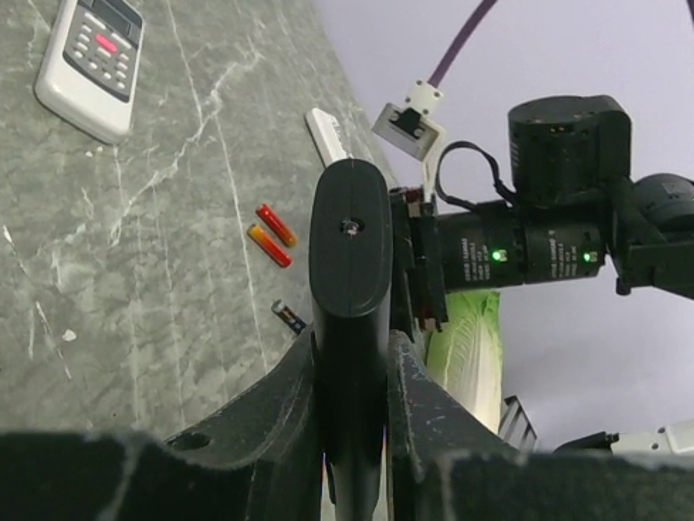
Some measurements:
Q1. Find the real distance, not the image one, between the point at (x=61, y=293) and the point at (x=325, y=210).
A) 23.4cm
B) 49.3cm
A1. A

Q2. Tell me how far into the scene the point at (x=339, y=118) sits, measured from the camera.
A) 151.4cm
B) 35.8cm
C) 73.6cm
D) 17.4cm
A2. C

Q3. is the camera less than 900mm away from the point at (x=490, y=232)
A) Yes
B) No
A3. A

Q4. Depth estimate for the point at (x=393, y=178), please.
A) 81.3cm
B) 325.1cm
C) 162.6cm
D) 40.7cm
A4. A

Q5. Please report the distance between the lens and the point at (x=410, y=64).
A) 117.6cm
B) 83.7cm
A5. B

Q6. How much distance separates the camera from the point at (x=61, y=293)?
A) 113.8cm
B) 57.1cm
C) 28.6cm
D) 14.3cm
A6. C

